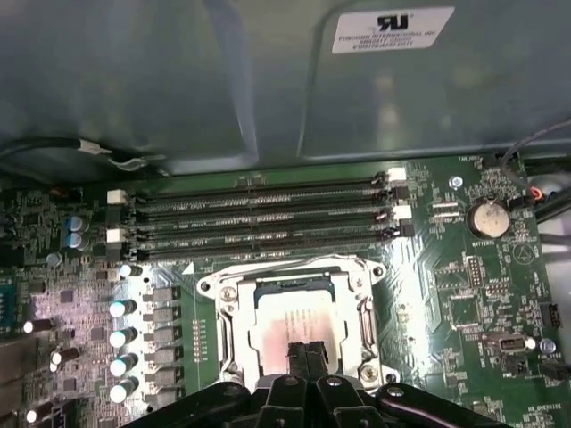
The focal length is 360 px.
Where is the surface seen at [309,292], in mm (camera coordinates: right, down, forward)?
(13, 38, 186)

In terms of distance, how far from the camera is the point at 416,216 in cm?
20.2

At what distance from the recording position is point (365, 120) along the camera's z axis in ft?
0.51

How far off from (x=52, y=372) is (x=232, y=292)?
0.10m

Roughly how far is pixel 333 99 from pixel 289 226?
3.21 inches

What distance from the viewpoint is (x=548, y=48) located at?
11.1 cm

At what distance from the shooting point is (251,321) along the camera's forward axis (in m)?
0.18

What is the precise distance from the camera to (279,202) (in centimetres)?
19.9

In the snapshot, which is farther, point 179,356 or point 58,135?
point 179,356

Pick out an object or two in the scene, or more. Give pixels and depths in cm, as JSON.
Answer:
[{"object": "metal-framed motherboard socket", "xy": [226, 315], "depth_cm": 18.6}, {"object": "cpu", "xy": [286, 323], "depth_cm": 18.3}, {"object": "coin battery", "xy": [489, 216], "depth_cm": 19.6}]

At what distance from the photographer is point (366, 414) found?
0.09 metres

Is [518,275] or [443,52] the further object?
[518,275]

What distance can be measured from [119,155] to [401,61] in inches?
5.42

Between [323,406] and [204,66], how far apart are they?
0.11 m

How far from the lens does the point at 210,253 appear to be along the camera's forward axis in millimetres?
195

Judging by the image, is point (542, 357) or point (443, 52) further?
point (542, 357)

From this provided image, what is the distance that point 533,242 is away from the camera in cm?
20.1

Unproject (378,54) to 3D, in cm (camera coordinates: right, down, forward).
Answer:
(2.9, -5.0, 10.8)
